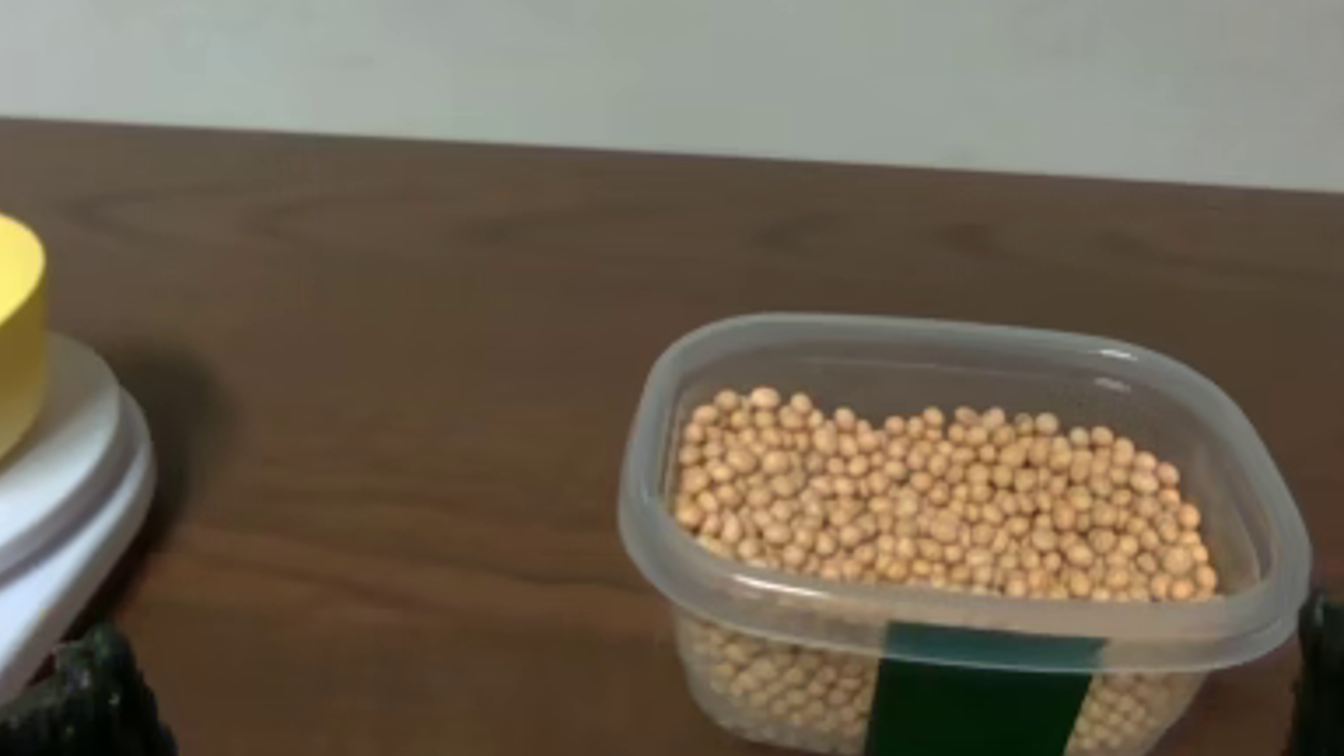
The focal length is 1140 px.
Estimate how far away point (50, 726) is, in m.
0.081
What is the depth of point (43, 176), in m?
0.570
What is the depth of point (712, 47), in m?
0.589
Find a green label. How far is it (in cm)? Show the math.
Pixel: (971, 722)
Opposite edges: (876, 686), (1071, 726)
Size in pixels = √((1071 - 876)² + (726 - 686)²) = 199 px
True size ≈ 4.7 cm
Distance = focal length × true size / size in pixels = 1140 × 4.7 / 199 = 26.9 cm
